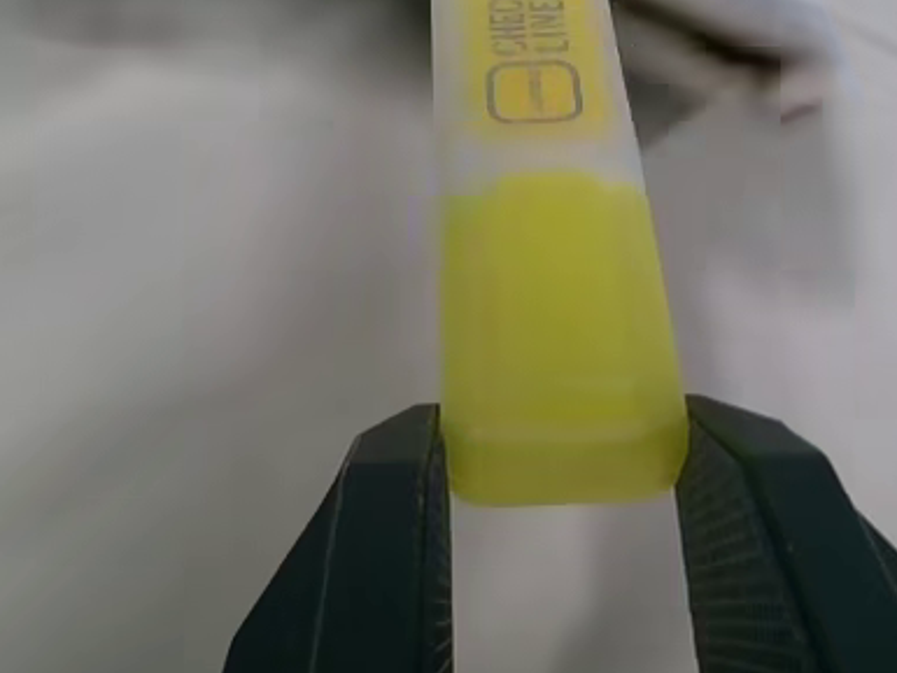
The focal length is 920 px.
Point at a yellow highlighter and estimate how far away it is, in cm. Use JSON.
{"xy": [562, 392], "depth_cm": 9.0}
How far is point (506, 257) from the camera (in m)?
0.098
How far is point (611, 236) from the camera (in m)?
0.099
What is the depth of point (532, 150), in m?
0.106
